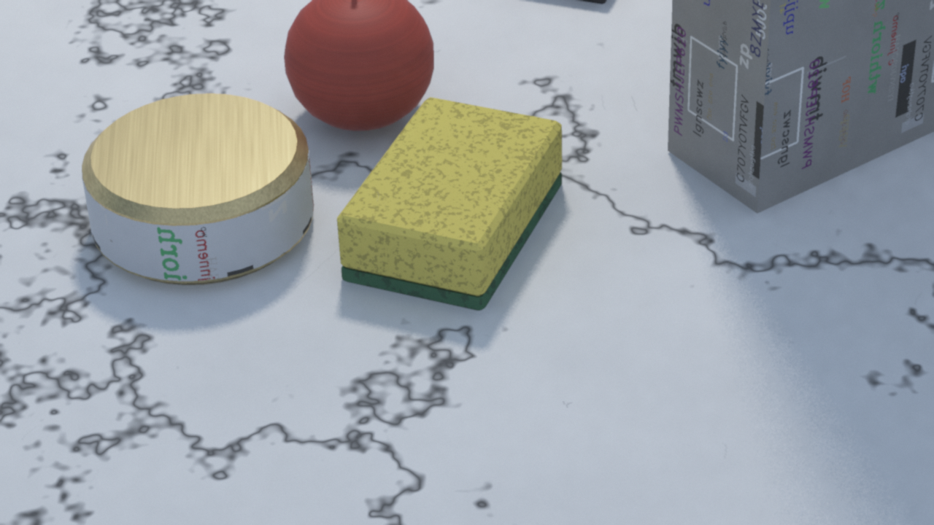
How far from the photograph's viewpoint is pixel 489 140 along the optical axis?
31.18 inches

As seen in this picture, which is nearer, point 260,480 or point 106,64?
point 260,480

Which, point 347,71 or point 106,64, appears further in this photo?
point 106,64

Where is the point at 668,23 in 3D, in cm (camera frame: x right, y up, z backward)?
(8.8, 10.4, -91.5)

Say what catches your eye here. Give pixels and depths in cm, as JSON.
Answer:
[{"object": "can", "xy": [198, 189], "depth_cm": 76.3}]

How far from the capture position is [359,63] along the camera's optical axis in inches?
32.16

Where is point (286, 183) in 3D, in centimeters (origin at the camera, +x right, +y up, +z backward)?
(-6.6, 2.9, -76.9)

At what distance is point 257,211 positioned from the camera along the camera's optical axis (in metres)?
0.760

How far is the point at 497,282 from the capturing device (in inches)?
30.08

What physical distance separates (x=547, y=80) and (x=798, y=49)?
14.5 centimetres

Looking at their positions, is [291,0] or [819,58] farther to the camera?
[291,0]

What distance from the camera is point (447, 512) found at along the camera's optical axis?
67.4 centimetres

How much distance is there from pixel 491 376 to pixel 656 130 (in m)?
0.167

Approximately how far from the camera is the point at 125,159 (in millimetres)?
780

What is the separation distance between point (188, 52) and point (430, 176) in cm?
18.2

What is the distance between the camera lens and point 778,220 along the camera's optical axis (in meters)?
0.795

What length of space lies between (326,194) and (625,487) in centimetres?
20.1

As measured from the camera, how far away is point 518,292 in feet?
2.509
